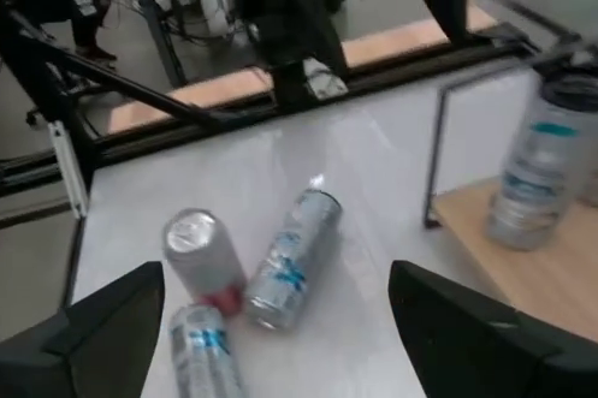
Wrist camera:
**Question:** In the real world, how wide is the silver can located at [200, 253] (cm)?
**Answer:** 6

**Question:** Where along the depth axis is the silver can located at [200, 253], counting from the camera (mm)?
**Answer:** 358

